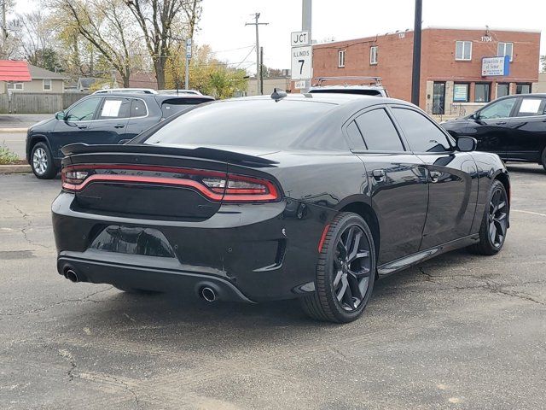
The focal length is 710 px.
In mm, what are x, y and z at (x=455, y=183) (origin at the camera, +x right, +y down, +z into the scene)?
(1542, -183, 6012)

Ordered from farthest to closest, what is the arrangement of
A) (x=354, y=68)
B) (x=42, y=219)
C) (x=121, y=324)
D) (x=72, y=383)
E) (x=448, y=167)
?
(x=354, y=68)
(x=42, y=219)
(x=448, y=167)
(x=121, y=324)
(x=72, y=383)

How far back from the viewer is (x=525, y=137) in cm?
1438

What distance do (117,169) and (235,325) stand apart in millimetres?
1263

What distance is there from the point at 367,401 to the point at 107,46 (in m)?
46.4

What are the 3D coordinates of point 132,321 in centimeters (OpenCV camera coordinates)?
(-93, 78, 475)

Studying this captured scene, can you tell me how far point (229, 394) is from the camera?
3566 millimetres

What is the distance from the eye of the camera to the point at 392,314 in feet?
16.2

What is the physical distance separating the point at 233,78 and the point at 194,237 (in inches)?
2243

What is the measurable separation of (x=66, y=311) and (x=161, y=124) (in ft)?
5.14

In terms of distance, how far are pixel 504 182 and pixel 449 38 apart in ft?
154

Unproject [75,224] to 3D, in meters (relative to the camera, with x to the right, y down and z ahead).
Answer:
(-1.24, 0.12, 4.47)

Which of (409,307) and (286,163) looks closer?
(286,163)

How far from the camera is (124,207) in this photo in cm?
433

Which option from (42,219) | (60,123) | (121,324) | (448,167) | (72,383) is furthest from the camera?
(60,123)

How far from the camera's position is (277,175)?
4141 millimetres

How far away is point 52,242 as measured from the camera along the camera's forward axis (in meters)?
7.49

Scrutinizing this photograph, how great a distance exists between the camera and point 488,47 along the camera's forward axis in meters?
52.8

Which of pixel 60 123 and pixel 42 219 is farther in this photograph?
pixel 60 123

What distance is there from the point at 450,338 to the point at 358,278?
0.73 metres

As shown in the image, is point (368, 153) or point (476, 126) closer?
point (368, 153)

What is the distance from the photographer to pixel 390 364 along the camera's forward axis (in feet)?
13.0

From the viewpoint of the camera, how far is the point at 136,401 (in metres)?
3.48
